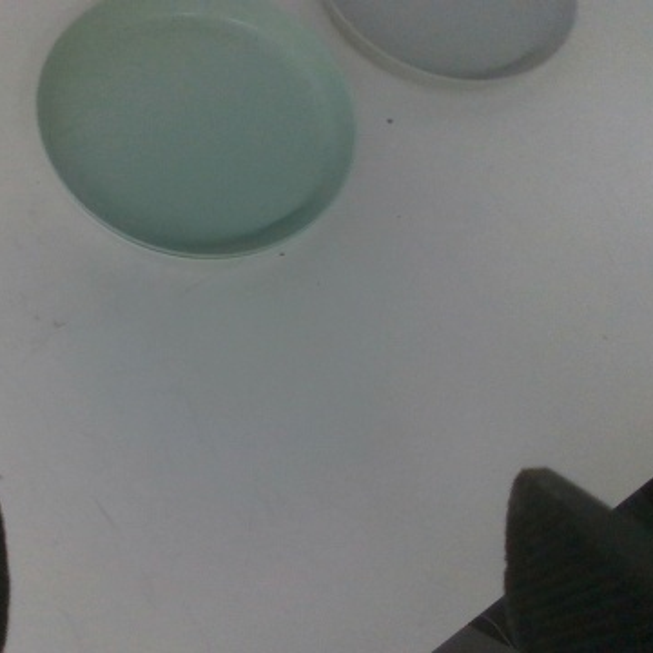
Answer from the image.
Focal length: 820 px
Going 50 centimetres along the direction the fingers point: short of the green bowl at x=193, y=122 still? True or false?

false

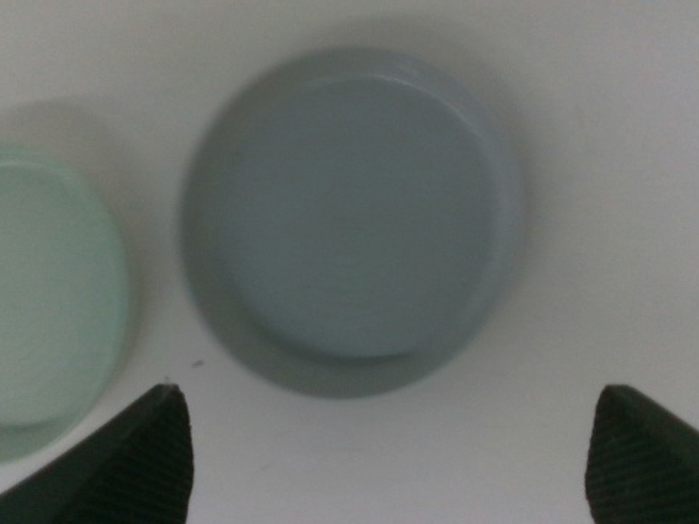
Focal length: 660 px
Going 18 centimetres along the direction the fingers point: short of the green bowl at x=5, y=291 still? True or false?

true

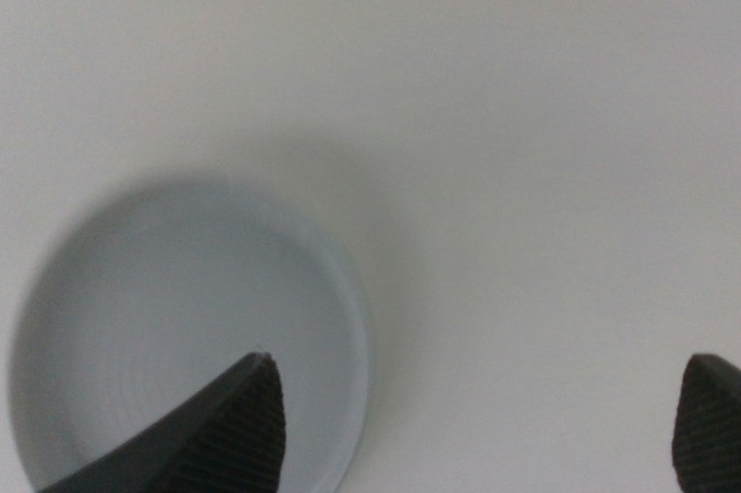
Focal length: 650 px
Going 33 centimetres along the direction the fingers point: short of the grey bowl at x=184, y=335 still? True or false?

false

